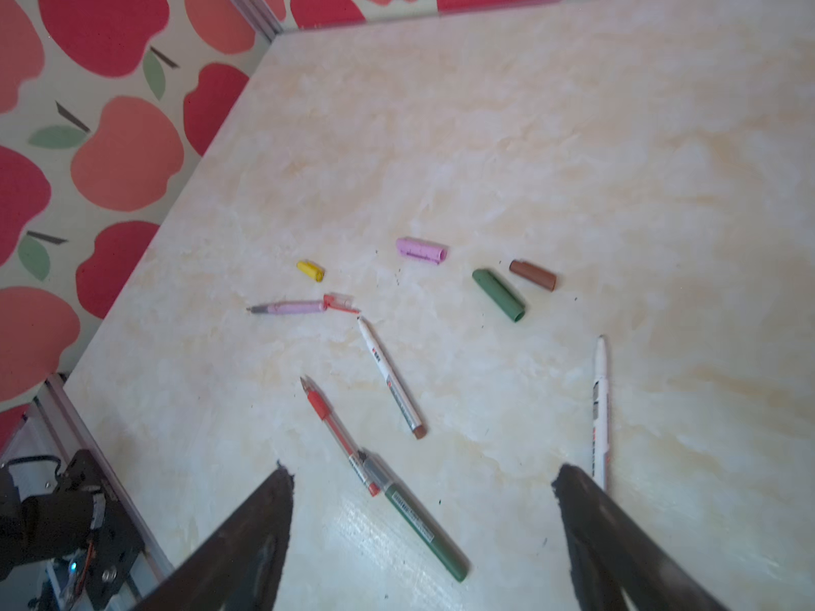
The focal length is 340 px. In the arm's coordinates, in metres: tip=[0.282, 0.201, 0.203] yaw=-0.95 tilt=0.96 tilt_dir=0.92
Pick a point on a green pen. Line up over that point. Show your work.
Green pen: pixel (428, 531)
Spot straight below the gripper: (523, 467)
Offset right in the image ≈ -0.076 m
Offset up in the image ≈ -0.041 m
Image right, in the arm's axes = (cos(yaw), sin(yaw)) = (cos(-0.95), sin(-0.95)) = (0.582, -0.813)
Image up, in the arm's axes = (-sin(yaw), cos(yaw)) = (0.813, 0.582)
Move = offset right × image right + offset up × image up = -0.076 × (0.582, -0.813) + (-0.041) × (0.813, 0.582) = (-0.078, 0.038) m
New position = tip + move = (0.282, 0.201) + (-0.078, 0.038) = (0.204, 0.239) m
Distance to move = √((-0.078)² + 0.038²) = 0.087 m
Lined up already (within 0.02 m)? 0.087 ≥ 0.02, so no
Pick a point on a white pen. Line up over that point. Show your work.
White pen: pixel (387, 372)
Spot straight below the gripper: (523, 467)
Offset right in the image ≈ -0.114 m
Offset up in the image ≈ 0.075 m
Image right, in the arm's axes = (cos(yaw), sin(yaw)) = (cos(-0.95), sin(-0.95)) = (0.582, -0.813)
Image up, in the arm's axes = (-sin(yaw), cos(yaw)) = (0.813, 0.582)
Move = offset right × image right + offset up × image up = -0.114 × (0.582, -0.813) + 0.075 × (0.813, 0.582) = (-0.005, 0.136) m
New position = tip + move = (0.282, 0.201) + (-0.005, 0.136) = (0.277, 0.337) m
Distance to move = √((-0.005)² + 0.136²) = 0.136 m
Lined up already (within 0.02 m)? 0.136 ≥ 0.02, so no
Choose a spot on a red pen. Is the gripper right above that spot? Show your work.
Red pen: pixel (326, 414)
Spot straight below the gripper: (523, 467)
Offset right in the image ≈ -0.181 m
Offset up in the image ≈ 0.044 m
Image right, in the arm's axes = (cos(yaw), sin(yaw)) = (cos(-0.95), sin(-0.95)) = (0.582, -0.813)
Image up, in the arm's axes = (-sin(yaw), cos(yaw)) = (0.813, 0.582)
Move = offset right × image right + offset up × image up = -0.181 × (0.582, -0.813) + 0.044 × (0.813, 0.582) = (-0.070, 0.173) m
New position = tip + move = (0.282, 0.201) + (-0.070, 0.173) = (0.212, 0.374) m
Distance to move = √((-0.070)² + 0.173²) = 0.187 m
Lined up (within 0.02 m)? 0.187 ≥ 0.02, so no
